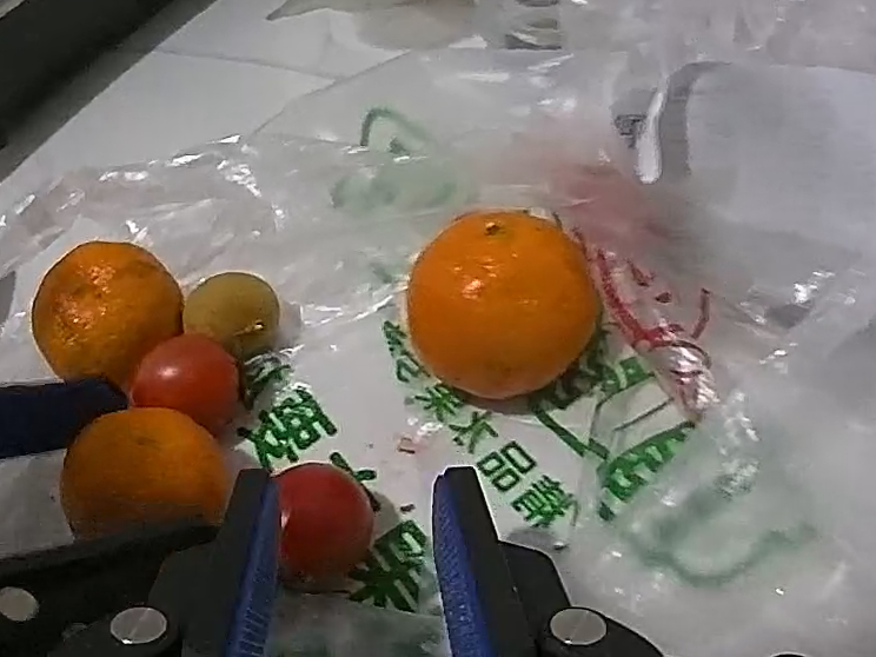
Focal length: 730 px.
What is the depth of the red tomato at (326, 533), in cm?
15.3
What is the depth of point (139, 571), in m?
0.127
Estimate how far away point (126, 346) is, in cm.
18.7
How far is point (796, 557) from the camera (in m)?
0.119
